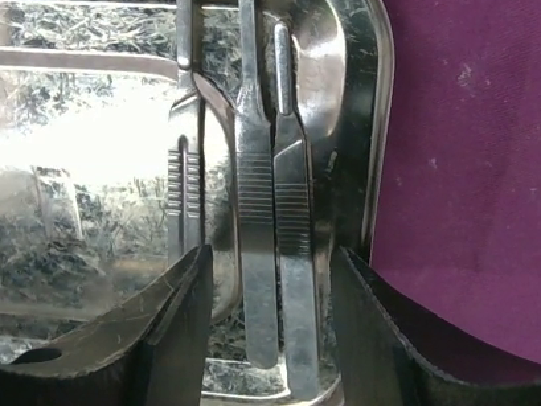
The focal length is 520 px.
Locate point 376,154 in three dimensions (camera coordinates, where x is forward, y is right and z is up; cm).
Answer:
(13.0, 2.6, 1.2)

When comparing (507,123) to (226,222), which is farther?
(226,222)

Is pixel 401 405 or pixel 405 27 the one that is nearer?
pixel 401 405

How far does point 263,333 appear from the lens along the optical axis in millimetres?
165

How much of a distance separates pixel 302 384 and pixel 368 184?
0.076 m

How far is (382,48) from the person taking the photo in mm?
117

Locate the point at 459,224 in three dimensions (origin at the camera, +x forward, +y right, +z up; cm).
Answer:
(14.1, 5.2, -0.6)

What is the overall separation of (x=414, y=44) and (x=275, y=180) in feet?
0.158

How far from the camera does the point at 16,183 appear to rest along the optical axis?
152 mm

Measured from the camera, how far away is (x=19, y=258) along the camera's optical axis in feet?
0.545

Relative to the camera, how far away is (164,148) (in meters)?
0.140

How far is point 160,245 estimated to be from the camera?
156 millimetres

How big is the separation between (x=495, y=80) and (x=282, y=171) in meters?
0.056

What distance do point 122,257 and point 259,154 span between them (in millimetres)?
57

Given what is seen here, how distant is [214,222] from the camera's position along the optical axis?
149mm

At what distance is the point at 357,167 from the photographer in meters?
0.132

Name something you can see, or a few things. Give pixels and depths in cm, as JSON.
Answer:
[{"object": "steel tray", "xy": [0, 134], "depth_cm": 14.5}]
